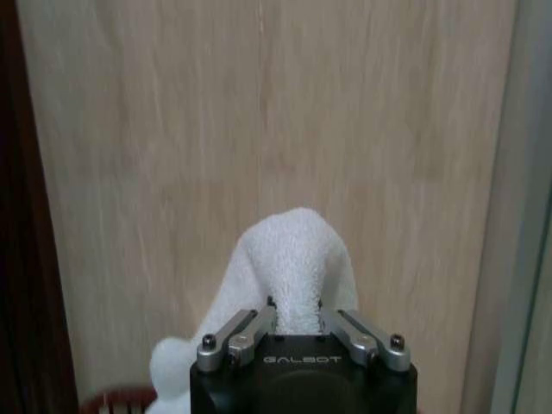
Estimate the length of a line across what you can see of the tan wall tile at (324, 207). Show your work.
True size ≈ 49.9 cm
Opposite edges: (51, 207), (497, 207)
Size in pixels = 497 - 51 = 446 px
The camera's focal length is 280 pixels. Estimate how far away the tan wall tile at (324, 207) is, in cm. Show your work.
Distance from the camera = focal length · true size / size in pixels = 280 · 49.9 / 446 = 31.3 cm
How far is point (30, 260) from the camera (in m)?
0.305
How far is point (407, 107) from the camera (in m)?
0.295
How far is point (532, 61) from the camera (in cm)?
26.6
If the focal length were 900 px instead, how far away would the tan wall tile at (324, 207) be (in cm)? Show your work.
Distance from the camera = focal length · true size / size in pixels = 900 · 49.9 / 446 = 100.7 cm
